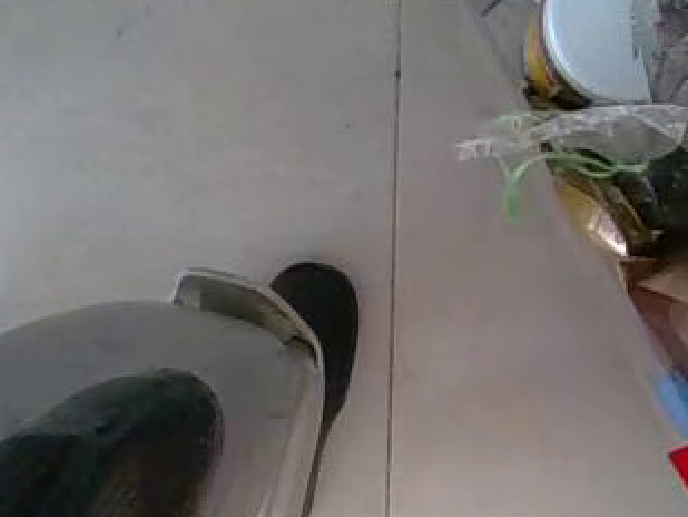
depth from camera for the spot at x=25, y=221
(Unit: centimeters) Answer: 65.4 cm from the camera.
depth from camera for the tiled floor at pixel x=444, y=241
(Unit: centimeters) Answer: 64.0 cm from the camera.
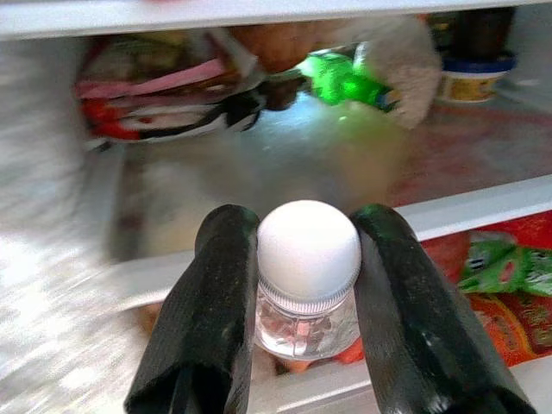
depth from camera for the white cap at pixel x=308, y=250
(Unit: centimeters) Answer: 8.8 cm from the camera.
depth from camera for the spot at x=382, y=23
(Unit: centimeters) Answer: 42.4 cm from the camera.
